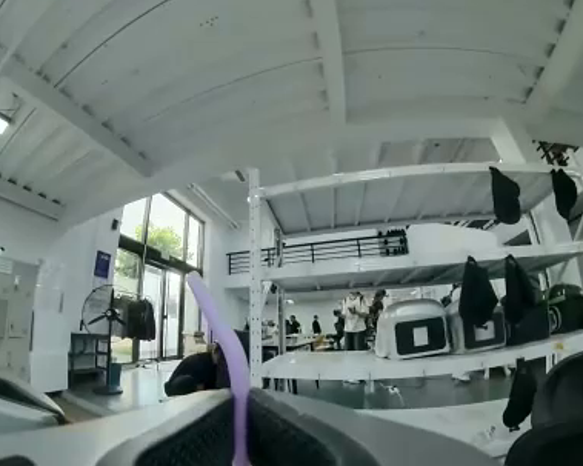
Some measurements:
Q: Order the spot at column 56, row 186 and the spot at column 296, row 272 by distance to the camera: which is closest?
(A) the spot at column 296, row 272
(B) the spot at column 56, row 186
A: (A) the spot at column 296, row 272
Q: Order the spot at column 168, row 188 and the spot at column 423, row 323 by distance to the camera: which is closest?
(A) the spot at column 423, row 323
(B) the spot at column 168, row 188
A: (A) the spot at column 423, row 323
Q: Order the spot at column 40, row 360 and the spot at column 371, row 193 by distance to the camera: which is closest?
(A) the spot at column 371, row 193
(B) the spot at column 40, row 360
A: (A) the spot at column 371, row 193
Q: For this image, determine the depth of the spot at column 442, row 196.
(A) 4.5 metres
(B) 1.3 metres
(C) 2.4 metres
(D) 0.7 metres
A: (B) 1.3 metres
